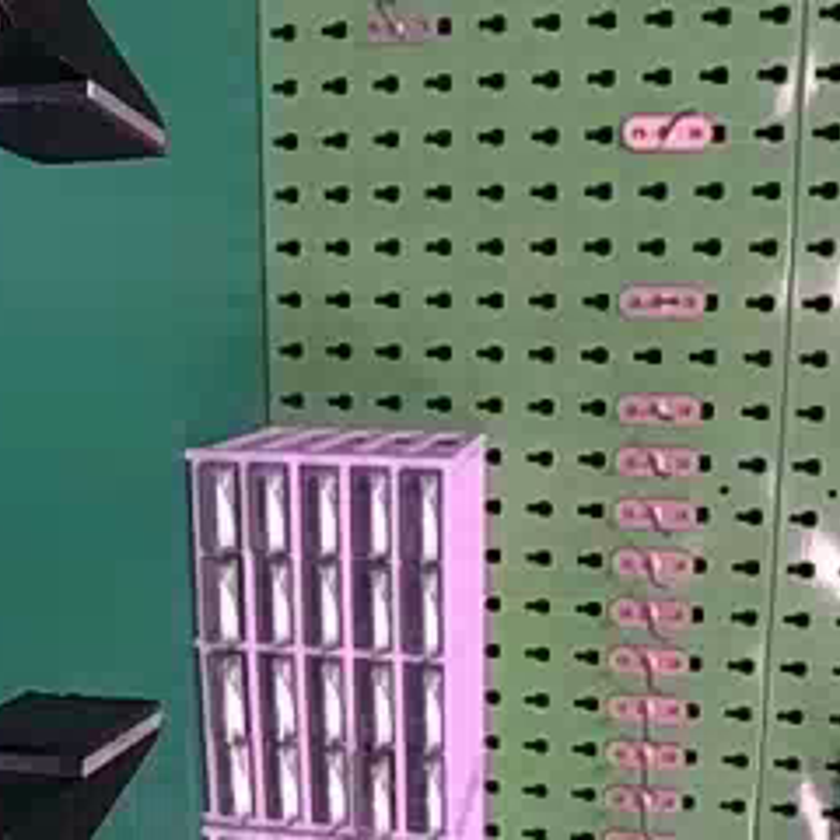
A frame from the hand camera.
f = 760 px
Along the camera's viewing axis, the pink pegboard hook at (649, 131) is 26.3 inches out.
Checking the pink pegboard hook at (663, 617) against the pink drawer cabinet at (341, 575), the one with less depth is the pink drawer cabinet.
